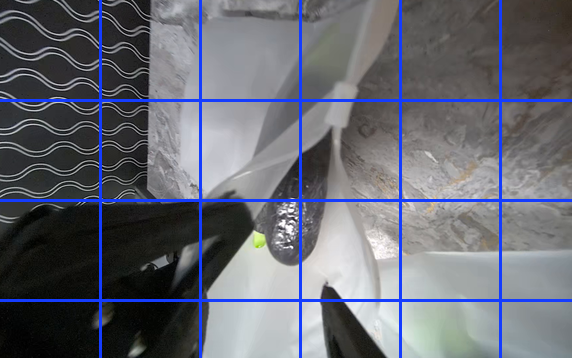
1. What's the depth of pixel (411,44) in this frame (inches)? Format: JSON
{"value_in": 7.2}
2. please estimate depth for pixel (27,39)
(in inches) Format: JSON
{"value_in": 13.2}
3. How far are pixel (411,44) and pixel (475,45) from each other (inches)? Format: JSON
{"value_in": 1.6}
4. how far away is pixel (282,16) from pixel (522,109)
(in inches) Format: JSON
{"value_in": 8.7}
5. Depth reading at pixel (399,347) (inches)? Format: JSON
{"value_in": 8.3}
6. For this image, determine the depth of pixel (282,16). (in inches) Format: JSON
{"value_in": 9.7}
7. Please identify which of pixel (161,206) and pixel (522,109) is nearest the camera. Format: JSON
{"value": "pixel (161,206)"}
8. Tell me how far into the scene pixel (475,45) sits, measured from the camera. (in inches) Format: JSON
{"value_in": 6.4}
